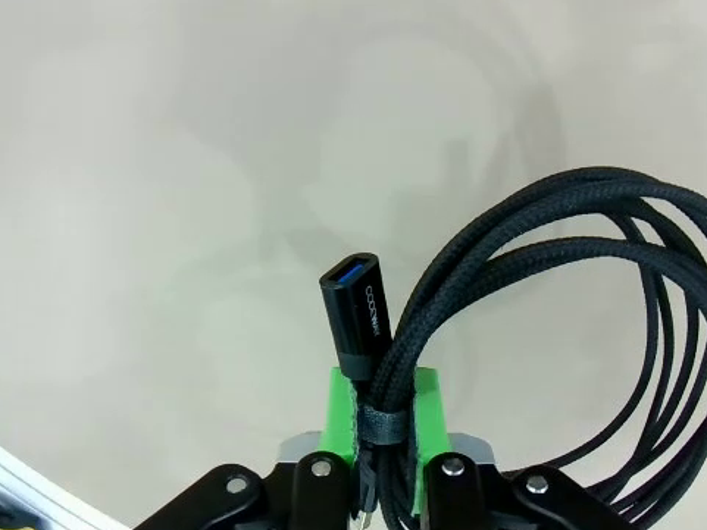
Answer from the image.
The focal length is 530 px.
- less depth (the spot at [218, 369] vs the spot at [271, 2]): The spot at [271, 2].
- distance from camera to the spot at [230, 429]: 26.3 cm.
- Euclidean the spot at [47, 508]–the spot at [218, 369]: 39.8 cm.
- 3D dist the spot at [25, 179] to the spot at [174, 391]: 13.6 cm.
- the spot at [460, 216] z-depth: 23.4 cm.
